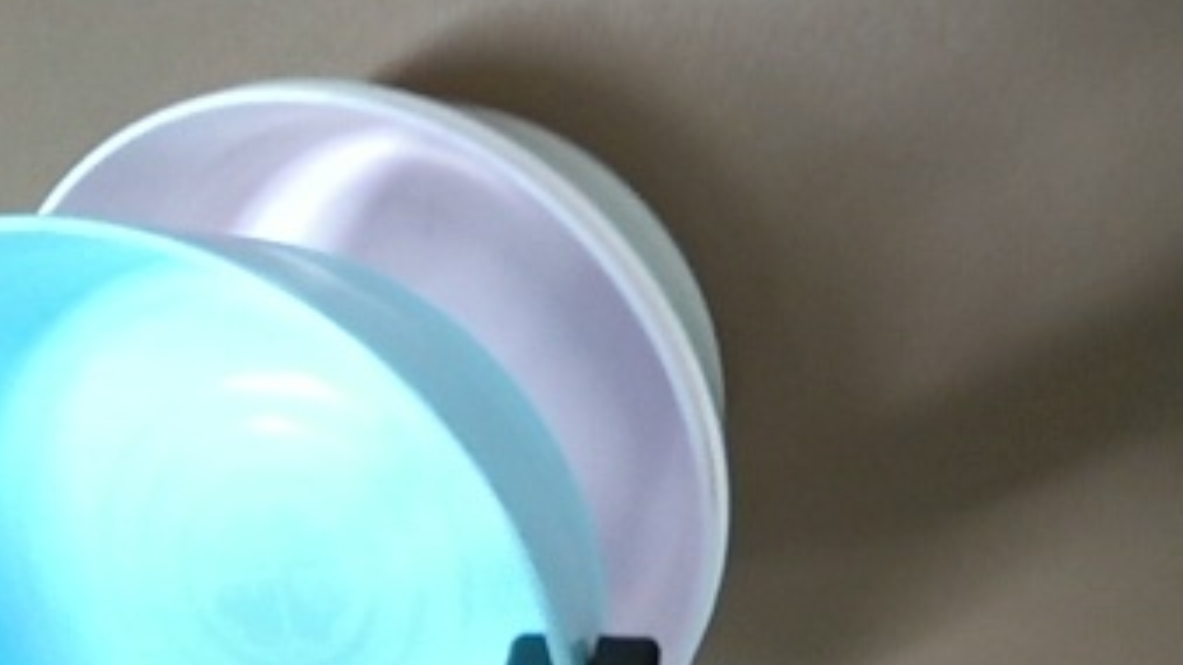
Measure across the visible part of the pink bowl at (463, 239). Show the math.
True size ≈ 11.1 cm
Edges: (204, 96), (729, 498)
Size in pixels = sqrt((729 - 204)^2 + (498 - 96)^2) = 661 px
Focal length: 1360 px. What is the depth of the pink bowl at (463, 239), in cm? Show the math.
Distance = focal length * true size / size in pixels = 1360 * 11.1 / 661 = 22.8 cm
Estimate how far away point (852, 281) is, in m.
0.23
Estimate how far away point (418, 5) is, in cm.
23.5
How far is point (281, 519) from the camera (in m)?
0.19
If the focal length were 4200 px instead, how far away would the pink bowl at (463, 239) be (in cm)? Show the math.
Distance = focal length * true size / size in pixels = 4200 * 11.1 / 661 = 70.5 cm
